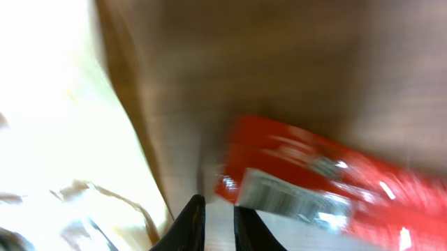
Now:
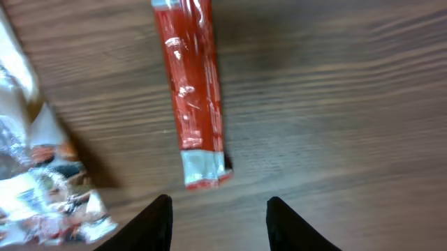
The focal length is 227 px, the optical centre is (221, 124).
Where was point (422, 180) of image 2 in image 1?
out of view
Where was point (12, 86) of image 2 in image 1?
[141, 224]
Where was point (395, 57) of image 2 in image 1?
out of view
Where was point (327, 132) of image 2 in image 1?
out of view
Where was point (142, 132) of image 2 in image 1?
out of view
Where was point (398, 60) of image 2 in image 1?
out of view
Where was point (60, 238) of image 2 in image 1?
out of view
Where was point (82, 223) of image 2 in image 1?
out of view
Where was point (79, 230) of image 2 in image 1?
out of view
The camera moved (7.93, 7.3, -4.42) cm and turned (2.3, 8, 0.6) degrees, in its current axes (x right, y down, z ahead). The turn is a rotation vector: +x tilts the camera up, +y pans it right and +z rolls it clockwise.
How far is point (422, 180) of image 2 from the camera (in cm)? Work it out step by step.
Match in image 1: out of view, so can't triangulate
Depth ~ 15.0 cm
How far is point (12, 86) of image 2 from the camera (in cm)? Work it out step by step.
Match in image 1: (141, 224)
Lens distortion: small
Without the rotation = (141, 224) rotated by (-2.3, -8, -0.6) degrees = (102, 243)
Parallax in y = 243 - 86 = 157 px
Pixels from centre = 243 - 124 = 119 px
Depth = (focal length * move down - pixels from centre * move ahead) / parallax = (227 * 7.3 - 119 * (-4.42)) / 157 = (1657.1 - (-525.98)) / 157 = 2183.08 / 157 = 13.9 cm
